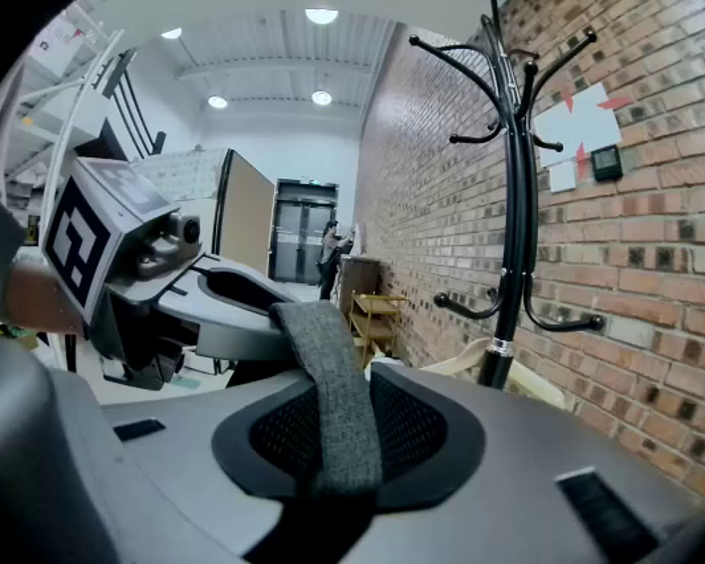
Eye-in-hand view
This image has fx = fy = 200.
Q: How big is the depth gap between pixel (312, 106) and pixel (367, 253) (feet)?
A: 4.4
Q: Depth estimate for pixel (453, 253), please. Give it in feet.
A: 3.3
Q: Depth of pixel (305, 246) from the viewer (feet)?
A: 17.2
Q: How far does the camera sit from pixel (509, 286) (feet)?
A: 0.9
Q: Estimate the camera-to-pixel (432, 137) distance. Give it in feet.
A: 3.9
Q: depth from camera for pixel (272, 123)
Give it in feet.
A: 14.3
